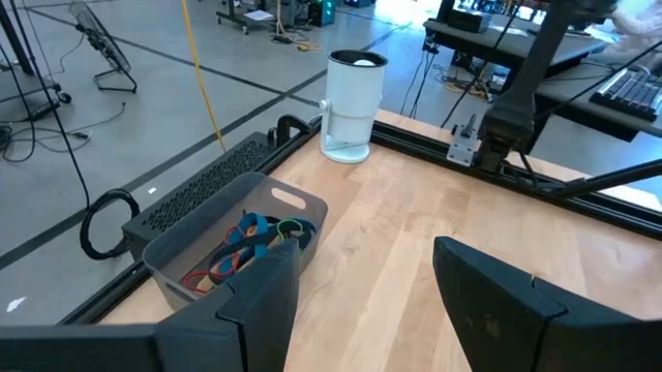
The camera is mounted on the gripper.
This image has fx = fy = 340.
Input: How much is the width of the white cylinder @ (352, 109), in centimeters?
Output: 10.6 cm
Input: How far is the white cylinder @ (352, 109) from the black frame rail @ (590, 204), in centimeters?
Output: 49.1 cm
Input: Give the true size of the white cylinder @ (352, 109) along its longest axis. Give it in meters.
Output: 0.212 m
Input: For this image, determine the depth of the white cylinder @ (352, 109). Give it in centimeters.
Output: 60.2 cm
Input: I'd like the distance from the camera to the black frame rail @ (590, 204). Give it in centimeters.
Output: 63.6 cm
